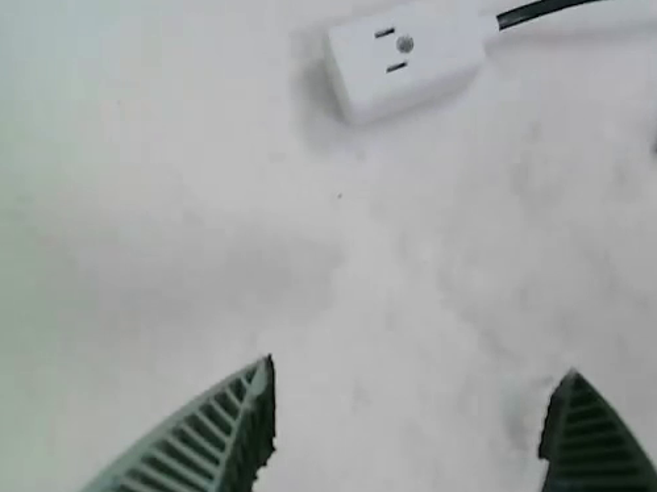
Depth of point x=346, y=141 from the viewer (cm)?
Point x=346, y=141 sits about 21.5 cm away.
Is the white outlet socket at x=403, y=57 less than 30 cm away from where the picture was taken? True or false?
true
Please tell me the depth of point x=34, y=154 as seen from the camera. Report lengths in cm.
About 21.7 cm.
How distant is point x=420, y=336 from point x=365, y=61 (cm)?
Just about 9.4 cm.
